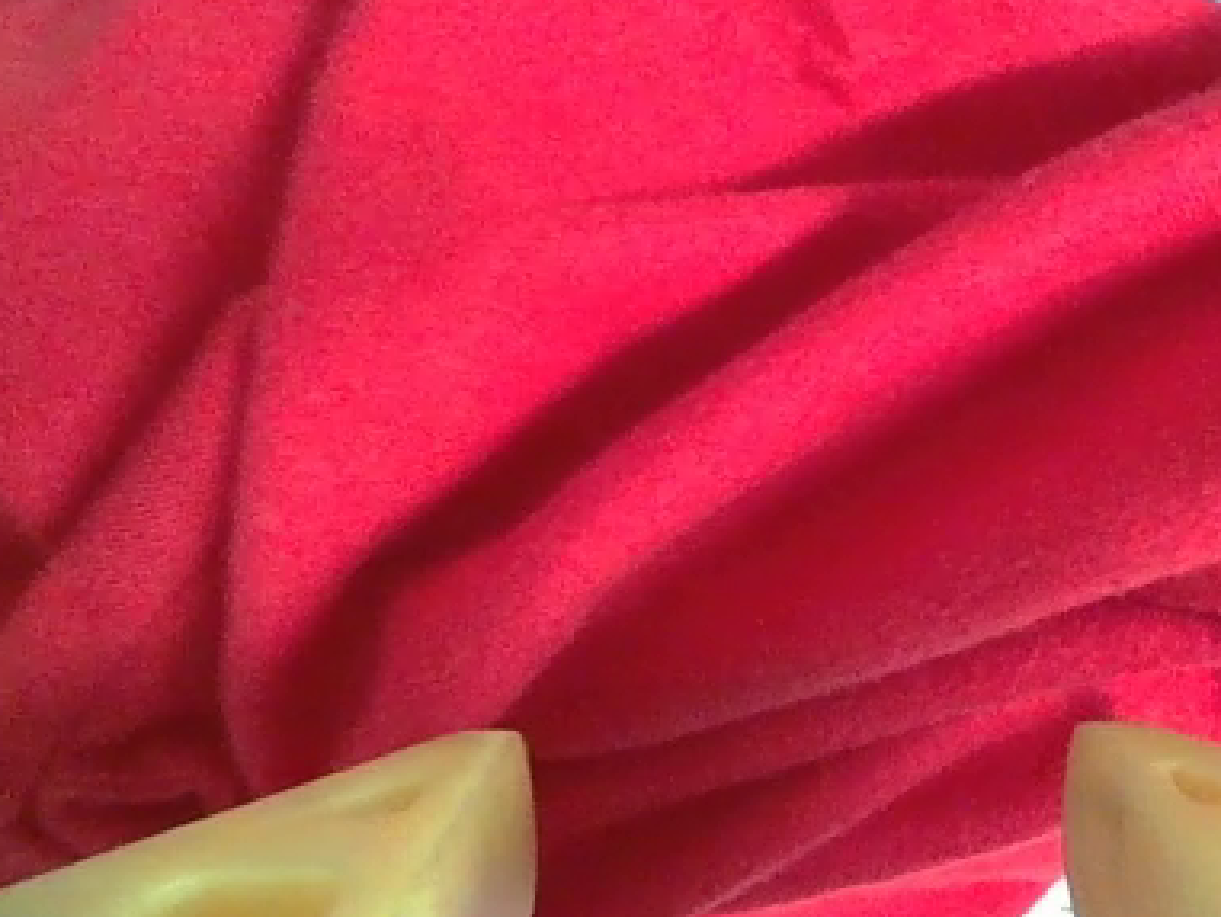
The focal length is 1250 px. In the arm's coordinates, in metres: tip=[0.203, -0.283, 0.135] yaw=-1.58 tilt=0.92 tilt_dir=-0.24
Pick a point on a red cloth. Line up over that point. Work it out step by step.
Red cloth: at (405, 331)
Spot straight below the gripper: (737, 800)
Error right in the picture ≈ -0.033 m
Error up in the picture ≈ 0.042 m
Picture right, in the arm's axes = (cos(yaw), sin(yaw)) = (cos(-1.58), sin(-1.58)) = (-0.009, -1.000)
Picture up, in the arm's axes = (-sin(yaw), cos(yaw)) = (1.000, -0.009)
Move = error right · picture right + error up · picture up = -0.033 · (-0.009, -1.000) + 0.042 · (1.000, -0.009) = (0.042, 0.033) m
Goal = tip + move = (0.203, -0.283) + (0.042, 0.033) = (0.245, -0.250) m
Length of the move = √(0.042² + 0.033²) = 0.053 m
Lined up before the move (within 0.02 m)? 0.053 ≥ 0.02, so no
